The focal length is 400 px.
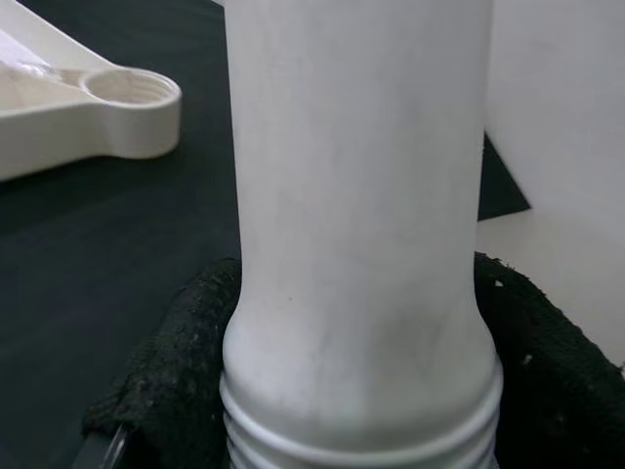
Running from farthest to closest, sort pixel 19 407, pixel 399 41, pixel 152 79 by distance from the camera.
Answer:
pixel 152 79 → pixel 19 407 → pixel 399 41

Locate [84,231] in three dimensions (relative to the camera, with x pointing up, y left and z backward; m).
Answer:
(0.002, 0.106, -0.183)

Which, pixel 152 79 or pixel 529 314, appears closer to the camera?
pixel 529 314

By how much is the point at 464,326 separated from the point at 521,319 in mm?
11

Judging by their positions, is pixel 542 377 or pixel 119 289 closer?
pixel 542 377

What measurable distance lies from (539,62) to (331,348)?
0.427 m

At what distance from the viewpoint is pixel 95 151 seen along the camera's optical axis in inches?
9.03

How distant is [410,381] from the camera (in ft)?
0.187

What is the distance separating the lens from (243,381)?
6.1 centimetres

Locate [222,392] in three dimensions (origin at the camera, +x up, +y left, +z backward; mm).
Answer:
(-25, 15, -64)

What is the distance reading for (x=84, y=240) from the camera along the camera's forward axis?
0.177m

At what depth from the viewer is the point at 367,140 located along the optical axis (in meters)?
0.053

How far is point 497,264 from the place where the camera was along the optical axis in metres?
0.076

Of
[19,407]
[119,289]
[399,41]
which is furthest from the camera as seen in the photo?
[119,289]

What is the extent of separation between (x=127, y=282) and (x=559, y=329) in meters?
0.152

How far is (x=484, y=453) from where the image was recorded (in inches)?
2.40

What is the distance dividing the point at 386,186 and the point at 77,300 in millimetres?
143

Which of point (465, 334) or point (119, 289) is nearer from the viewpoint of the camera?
point (465, 334)

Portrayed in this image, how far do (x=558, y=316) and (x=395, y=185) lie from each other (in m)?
0.036

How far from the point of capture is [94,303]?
0.152 m

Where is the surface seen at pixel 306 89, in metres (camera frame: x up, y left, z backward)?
(0.019, 0.001, -0.053)

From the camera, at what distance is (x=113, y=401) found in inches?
2.14

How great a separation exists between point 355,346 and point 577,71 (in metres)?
0.426
